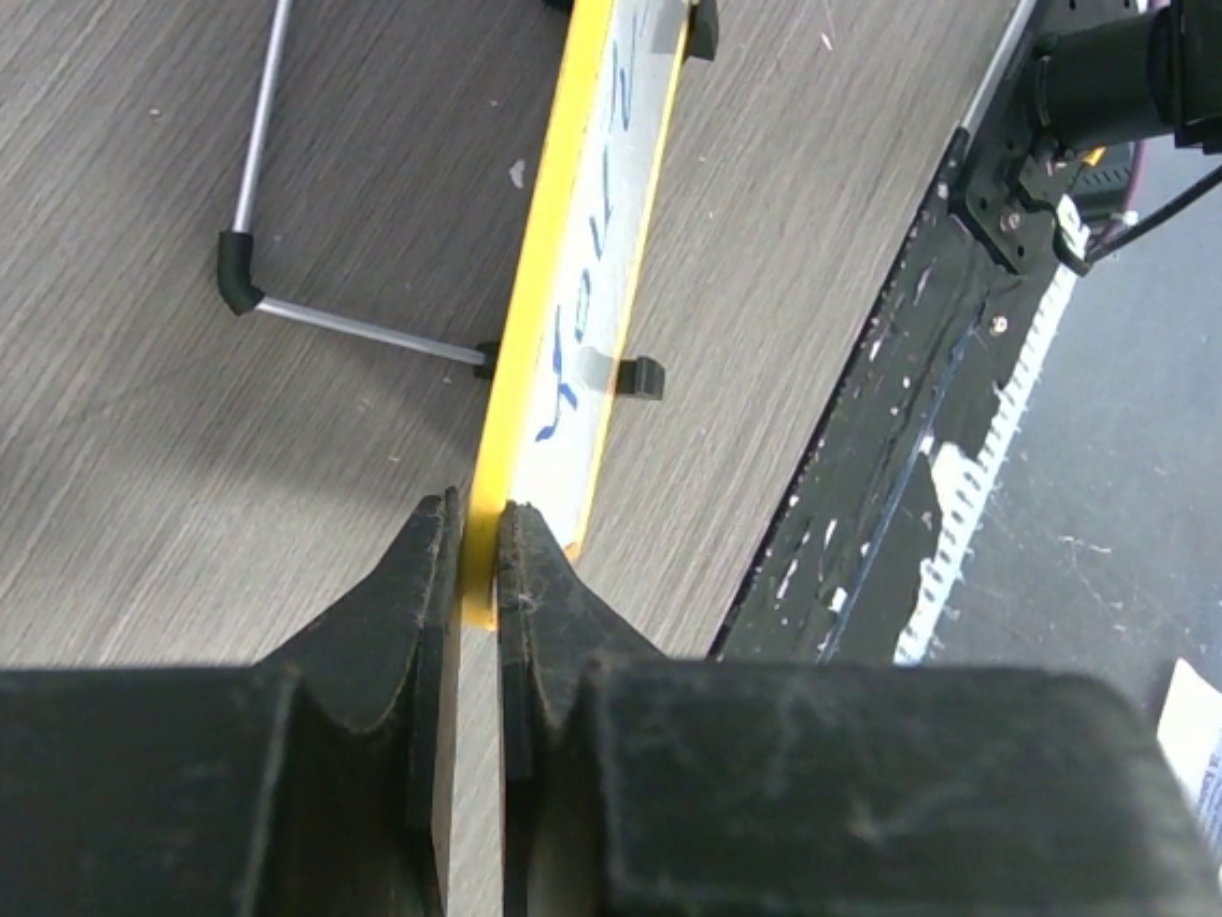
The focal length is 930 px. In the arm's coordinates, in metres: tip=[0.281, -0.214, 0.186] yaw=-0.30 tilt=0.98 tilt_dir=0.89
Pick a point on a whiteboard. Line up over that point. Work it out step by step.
Whiteboard: pixel (517, 455)
Where the gripper would land: (224, 465)
Gap right in the picture ≈ 0.001 m
Gap up in the picture ≈ 0.011 m
Picture right, in the arm's axes = (cos(yaw), sin(yaw)) = (cos(-0.30), sin(-0.30)) = (0.955, -0.296)
Picture up, in the arm's axes = (-sin(yaw), cos(yaw)) = (0.296, 0.955)
Move = gap right × picture right + gap up × picture up = 0.001 × (0.955, -0.296) + 0.011 × (0.296, 0.955) = (0.004, 0.010) m
New position = tip + move = (0.281, -0.214) + (0.004, 0.010) = (0.285, -0.204) m
Distance to move = √(0.004² + 0.010²) = 0.011 m
Lined up to begin with (within 0.02 m)? 0.011 < 0.02, so yes
